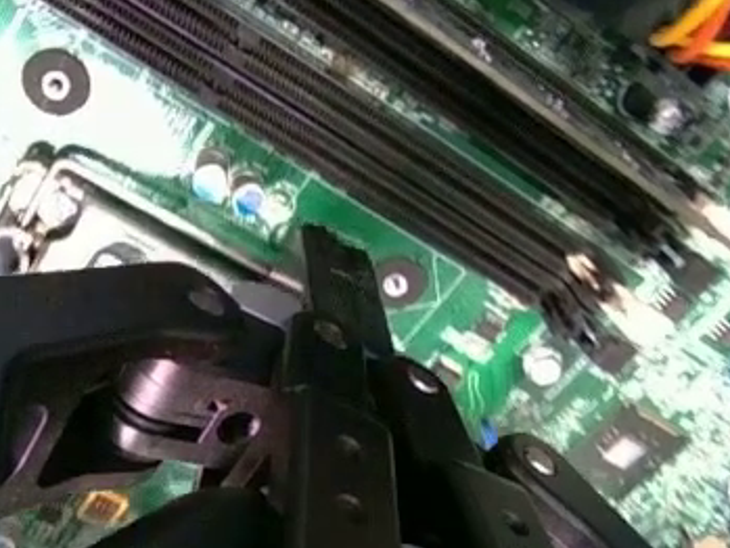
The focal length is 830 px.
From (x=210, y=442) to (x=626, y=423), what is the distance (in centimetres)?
11.4

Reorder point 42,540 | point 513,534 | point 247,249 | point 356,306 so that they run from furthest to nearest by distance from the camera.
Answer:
point 42,540 → point 247,249 → point 356,306 → point 513,534

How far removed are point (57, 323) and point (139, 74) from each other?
6.8 centimetres

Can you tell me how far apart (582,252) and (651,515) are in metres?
0.082

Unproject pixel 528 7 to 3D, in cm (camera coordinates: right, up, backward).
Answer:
(2.7, 4.5, -14.7)

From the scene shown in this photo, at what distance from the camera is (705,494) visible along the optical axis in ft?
0.679

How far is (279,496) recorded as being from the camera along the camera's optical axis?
0.273 ft

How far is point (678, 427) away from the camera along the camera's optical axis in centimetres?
19.5

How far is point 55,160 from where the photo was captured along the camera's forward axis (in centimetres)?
14.9

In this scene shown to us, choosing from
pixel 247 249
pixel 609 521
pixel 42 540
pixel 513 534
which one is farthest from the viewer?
pixel 42 540

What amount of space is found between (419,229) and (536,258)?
0.92 inches

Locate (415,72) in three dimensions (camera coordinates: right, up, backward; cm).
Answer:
(0.8, 3.4, -14.6)

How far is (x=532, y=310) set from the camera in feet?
0.581

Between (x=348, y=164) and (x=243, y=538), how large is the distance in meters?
0.086

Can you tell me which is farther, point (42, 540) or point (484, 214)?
point (42, 540)

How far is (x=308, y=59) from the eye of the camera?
0.474ft

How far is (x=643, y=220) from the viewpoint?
6.17 inches

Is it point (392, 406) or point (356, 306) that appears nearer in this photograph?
point (392, 406)

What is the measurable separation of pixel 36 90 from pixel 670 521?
6.92 inches

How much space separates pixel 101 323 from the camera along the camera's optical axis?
0.312 ft

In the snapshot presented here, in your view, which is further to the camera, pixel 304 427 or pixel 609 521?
pixel 609 521

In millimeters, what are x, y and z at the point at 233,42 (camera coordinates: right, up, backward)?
(-22, 38, -140)

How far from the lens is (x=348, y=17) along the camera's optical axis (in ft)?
0.459
